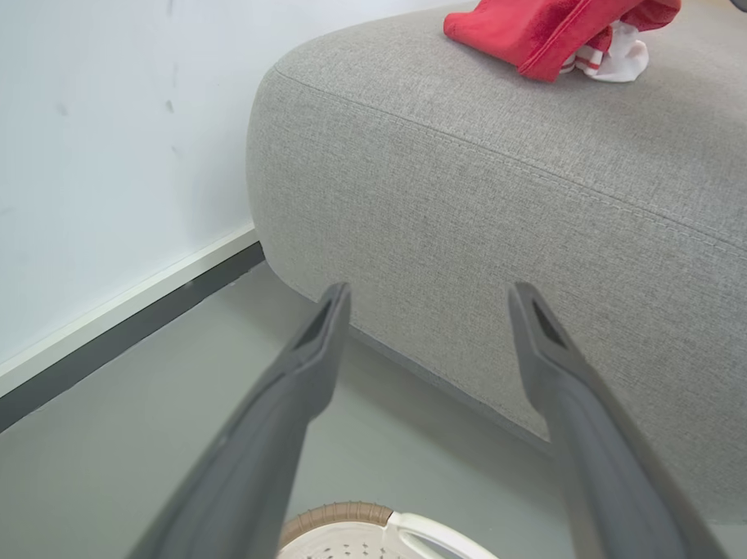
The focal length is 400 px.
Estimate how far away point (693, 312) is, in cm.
23.1
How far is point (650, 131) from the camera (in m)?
0.26
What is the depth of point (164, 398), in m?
0.43
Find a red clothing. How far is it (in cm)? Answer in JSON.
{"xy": [547, 12], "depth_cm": 25.9}
